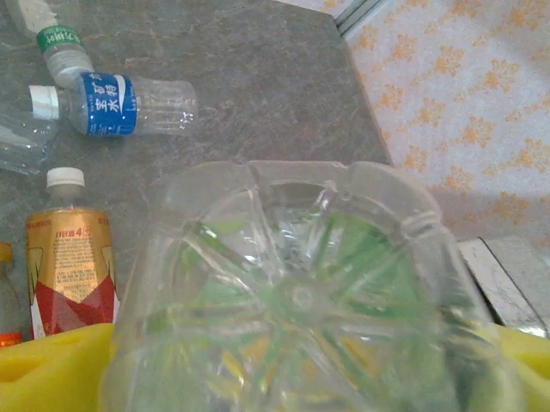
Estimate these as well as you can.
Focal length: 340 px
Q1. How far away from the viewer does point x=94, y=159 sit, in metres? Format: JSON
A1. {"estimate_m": 0.365}

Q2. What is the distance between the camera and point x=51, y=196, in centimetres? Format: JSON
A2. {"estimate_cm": 30.2}

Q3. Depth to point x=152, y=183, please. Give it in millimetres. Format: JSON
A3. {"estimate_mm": 394}

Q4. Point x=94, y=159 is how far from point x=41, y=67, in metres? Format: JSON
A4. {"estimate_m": 0.113}

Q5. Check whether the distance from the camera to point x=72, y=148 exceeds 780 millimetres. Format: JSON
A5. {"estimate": false}

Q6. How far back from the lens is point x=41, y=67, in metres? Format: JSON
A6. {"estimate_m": 0.359}

